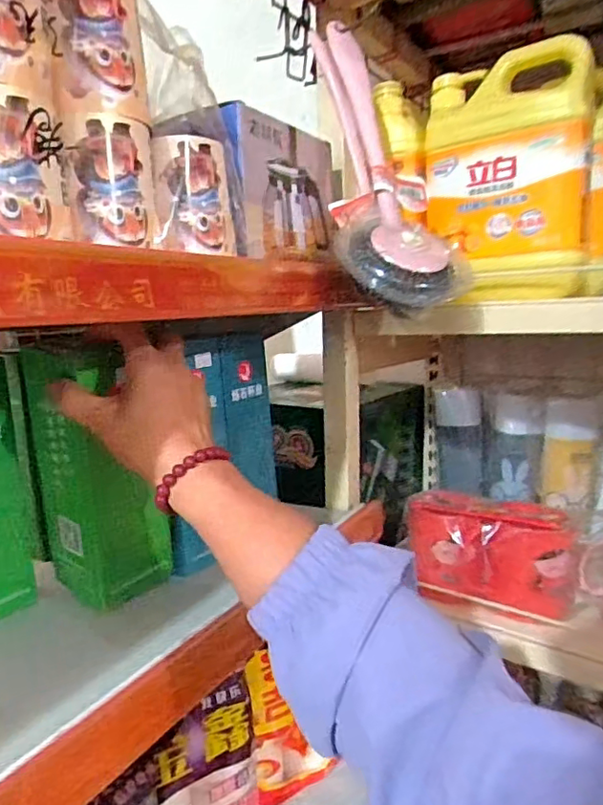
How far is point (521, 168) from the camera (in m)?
0.52
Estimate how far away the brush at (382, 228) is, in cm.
49.9
